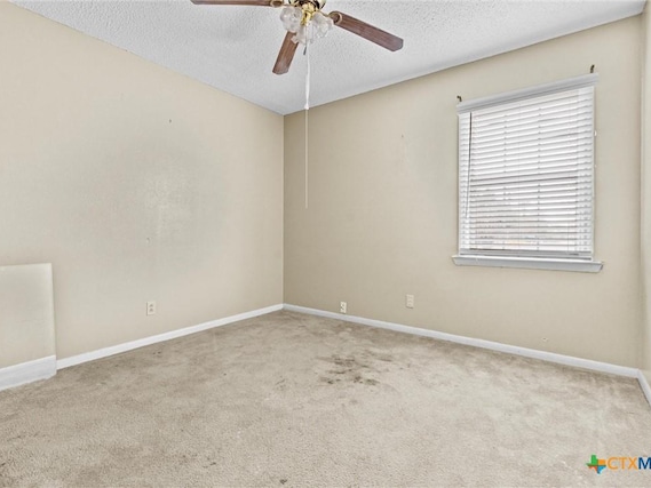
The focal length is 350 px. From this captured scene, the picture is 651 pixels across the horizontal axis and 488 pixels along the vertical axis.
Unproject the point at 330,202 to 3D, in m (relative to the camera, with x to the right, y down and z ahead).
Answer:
(0.05, -0.49, 4.13)

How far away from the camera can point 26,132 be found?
2.39 metres

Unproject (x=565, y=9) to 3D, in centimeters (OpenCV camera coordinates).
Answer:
(165, -161, 242)

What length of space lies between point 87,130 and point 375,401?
2925 mm

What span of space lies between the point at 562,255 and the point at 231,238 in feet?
10.3

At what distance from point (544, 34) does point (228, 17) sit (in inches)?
94.6

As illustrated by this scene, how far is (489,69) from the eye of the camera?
3.08 m

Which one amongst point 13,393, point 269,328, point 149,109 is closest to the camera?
point 13,393

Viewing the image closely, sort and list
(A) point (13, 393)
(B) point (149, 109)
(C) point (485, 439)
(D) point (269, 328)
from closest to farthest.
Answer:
(C) point (485, 439) → (A) point (13, 393) → (B) point (149, 109) → (D) point (269, 328)

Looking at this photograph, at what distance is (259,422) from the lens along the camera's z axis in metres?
1.87

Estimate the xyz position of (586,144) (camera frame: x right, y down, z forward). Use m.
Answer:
(1.96, -0.75, 2.65)

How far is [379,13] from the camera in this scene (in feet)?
7.96

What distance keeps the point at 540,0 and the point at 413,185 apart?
5.45ft

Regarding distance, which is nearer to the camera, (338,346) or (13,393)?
(13,393)

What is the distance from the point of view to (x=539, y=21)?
8.35ft

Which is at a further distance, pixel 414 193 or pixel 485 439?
pixel 414 193

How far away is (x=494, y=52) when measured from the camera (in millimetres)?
2982

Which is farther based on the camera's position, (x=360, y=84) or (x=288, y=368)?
(x=360, y=84)

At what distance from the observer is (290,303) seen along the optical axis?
14.9 ft

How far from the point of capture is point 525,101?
288 cm

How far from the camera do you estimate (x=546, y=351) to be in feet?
9.33

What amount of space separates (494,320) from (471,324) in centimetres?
20

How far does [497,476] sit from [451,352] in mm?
1560
